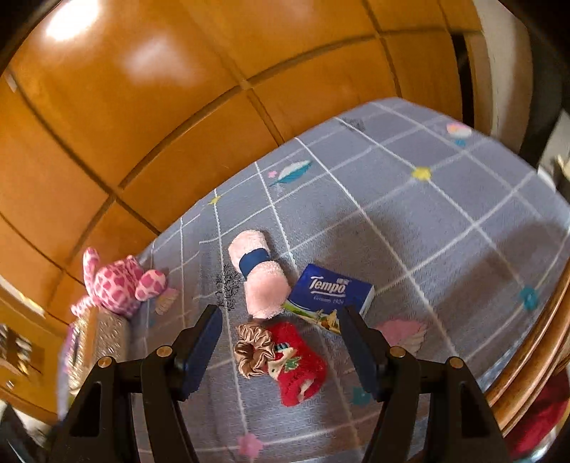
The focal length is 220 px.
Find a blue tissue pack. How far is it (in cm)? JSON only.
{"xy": [321, 291], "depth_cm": 19.5}
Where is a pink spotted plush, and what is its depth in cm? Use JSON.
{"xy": [119, 285], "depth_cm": 31.0}
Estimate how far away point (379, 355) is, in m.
0.07
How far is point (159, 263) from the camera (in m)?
0.42
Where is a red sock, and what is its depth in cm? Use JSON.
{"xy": [299, 372], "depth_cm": 14.3}
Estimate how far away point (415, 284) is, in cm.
18.0
